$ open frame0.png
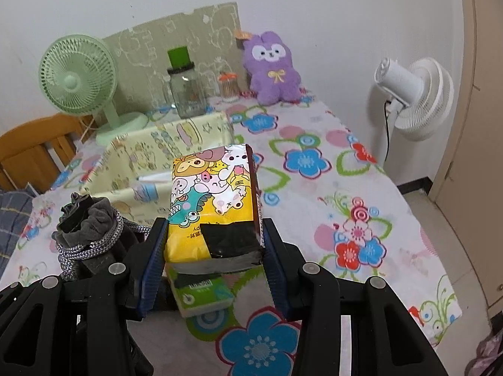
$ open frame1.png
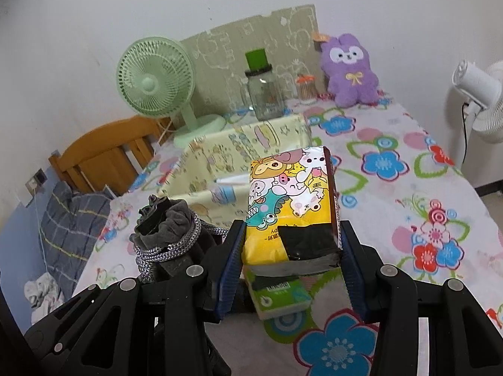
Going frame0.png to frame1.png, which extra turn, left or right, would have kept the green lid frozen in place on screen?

right

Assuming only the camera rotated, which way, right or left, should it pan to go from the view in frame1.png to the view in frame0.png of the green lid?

right

